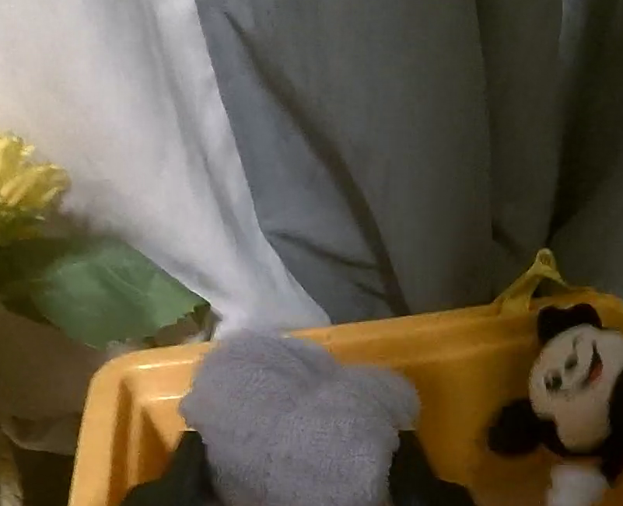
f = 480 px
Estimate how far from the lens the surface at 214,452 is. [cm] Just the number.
10.8
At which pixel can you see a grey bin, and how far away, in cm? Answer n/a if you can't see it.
n/a
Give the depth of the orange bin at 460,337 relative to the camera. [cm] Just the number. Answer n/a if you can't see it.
22.4
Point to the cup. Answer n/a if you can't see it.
n/a
